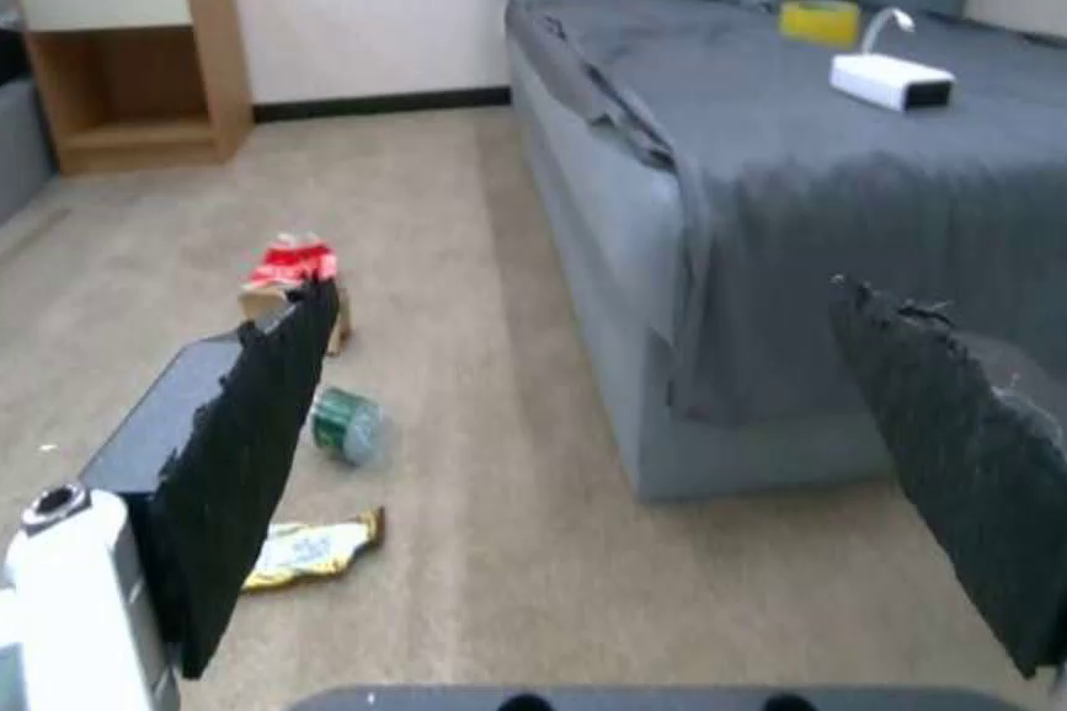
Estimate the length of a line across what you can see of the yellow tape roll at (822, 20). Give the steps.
Physical size ≈ 12.3 cm
Edges: (780, 14), (860, 27)
Apparent size = √((860 − 780)² + (27 − 14)²) = 81 px
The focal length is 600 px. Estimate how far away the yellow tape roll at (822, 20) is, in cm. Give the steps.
Distance = focal length × physical size / apparent size = 600 × 12.3 / 81 = 91.1 cm
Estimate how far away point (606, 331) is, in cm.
74.8
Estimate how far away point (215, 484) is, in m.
0.070
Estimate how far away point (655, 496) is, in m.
0.698
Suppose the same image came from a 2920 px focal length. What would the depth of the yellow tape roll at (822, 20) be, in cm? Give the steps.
Distance = focal length × physical size / apparent size = 2920 × 12.3 / 81 = 443.4 cm
